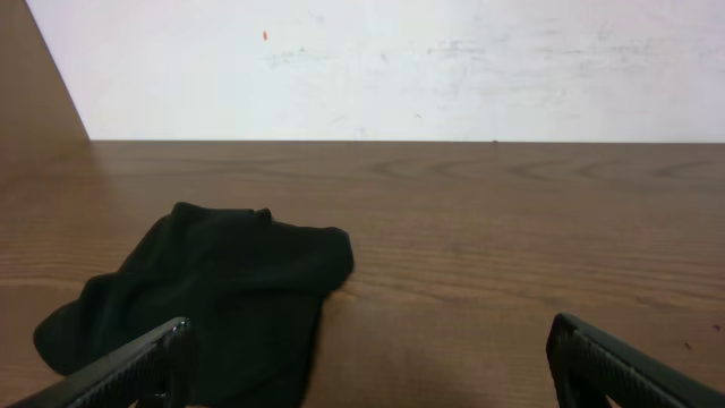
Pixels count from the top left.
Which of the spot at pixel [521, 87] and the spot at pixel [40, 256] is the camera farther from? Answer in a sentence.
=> That would be the spot at pixel [521, 87].
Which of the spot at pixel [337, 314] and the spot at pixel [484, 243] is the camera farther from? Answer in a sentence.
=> That would be the spot at pixel [484, 243].
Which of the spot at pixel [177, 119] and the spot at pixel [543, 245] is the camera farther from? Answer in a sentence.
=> That would be the spot at pixel [177, 119].
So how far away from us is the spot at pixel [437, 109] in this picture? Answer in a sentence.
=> The spot at pixel [437, 109] sits about 57.9 centimetres away.
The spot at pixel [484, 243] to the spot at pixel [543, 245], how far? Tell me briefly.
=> About 5.9 centimetres, straight-line.
